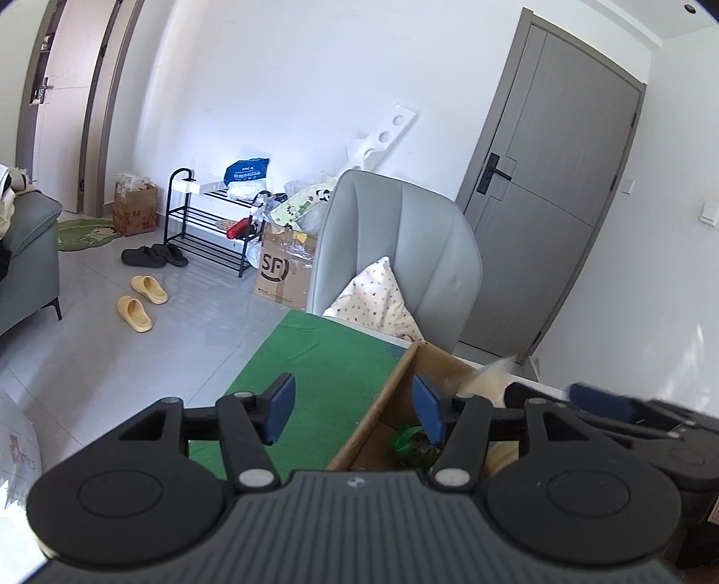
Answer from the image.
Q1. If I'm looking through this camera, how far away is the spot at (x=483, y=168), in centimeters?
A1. ~155.7cm

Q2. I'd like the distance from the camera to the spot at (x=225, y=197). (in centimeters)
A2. ~172.7cm

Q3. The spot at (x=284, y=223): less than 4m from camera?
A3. yes

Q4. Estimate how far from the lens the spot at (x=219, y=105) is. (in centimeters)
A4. ~166.2cm

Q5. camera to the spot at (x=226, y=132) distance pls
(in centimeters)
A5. ~173.0cm

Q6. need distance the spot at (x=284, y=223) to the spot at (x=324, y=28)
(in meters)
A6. ~1.147m

